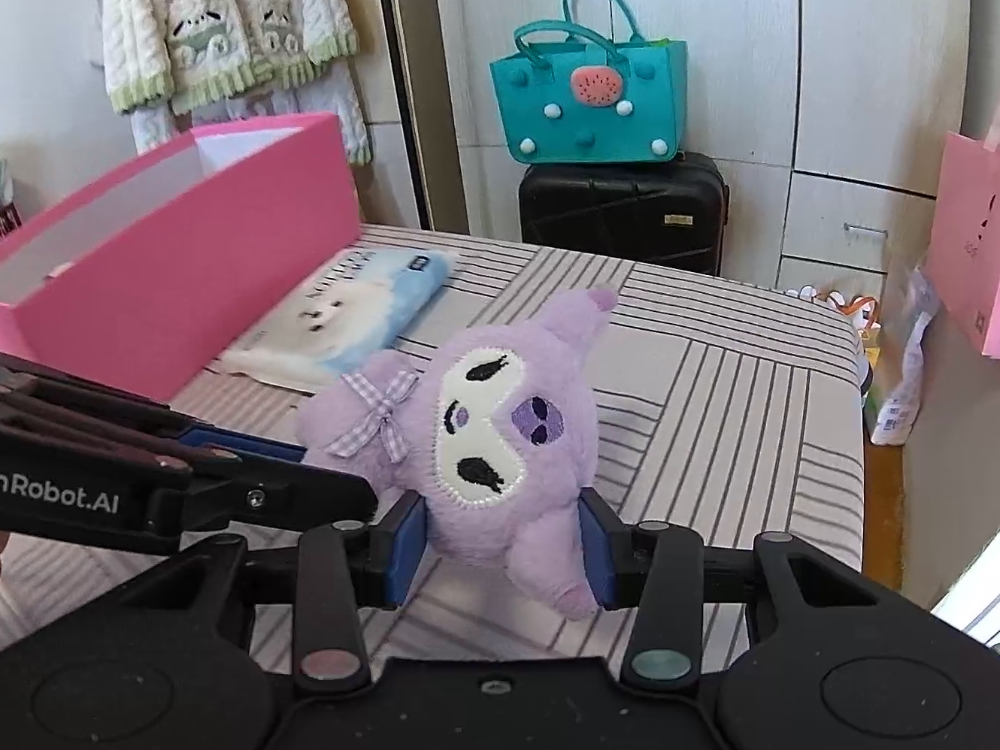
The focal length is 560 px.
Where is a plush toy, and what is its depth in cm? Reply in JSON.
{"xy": [495, 434], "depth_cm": 14.5}
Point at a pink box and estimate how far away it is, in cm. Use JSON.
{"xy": [136, 278], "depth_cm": 26.8}
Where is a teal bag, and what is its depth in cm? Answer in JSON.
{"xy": [583, 95], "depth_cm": 80.0}
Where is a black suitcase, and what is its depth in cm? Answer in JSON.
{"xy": [662, 210], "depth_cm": 85.5}
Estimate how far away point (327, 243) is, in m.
0.417
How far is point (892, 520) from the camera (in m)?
0.895
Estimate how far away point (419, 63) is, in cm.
119.4
